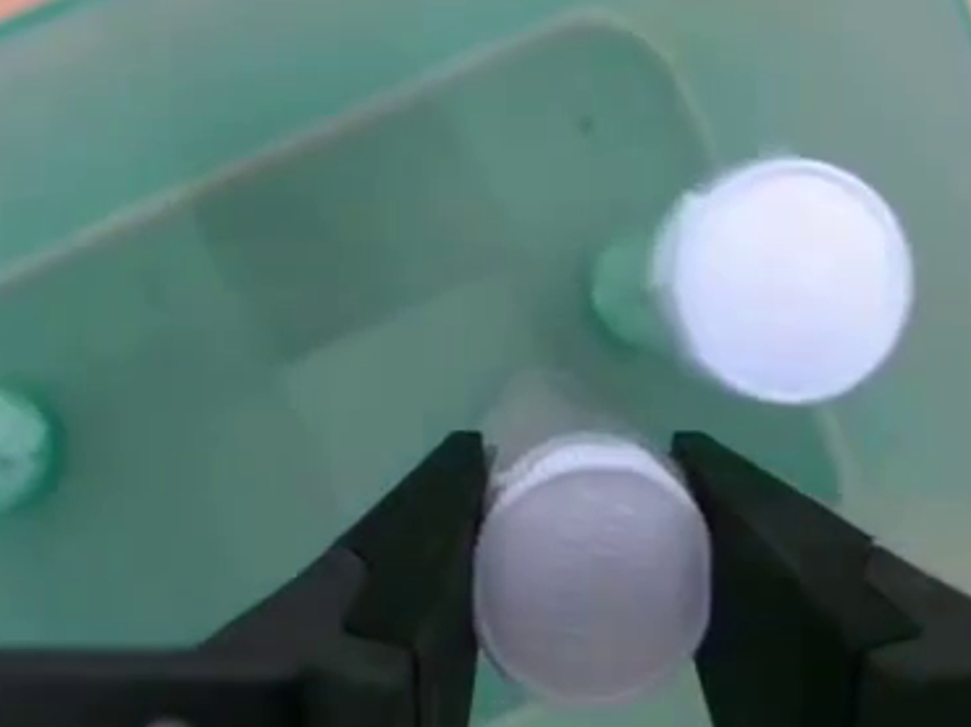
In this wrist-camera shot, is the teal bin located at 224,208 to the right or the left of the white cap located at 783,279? Left
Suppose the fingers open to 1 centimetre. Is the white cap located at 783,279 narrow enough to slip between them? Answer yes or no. No
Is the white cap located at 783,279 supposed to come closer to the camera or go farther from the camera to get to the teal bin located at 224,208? Farther
